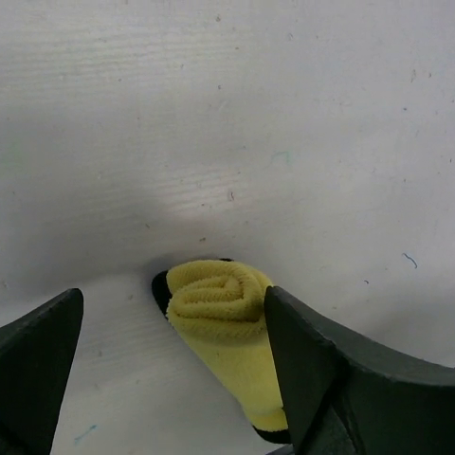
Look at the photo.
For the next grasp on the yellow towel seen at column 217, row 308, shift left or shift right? Right
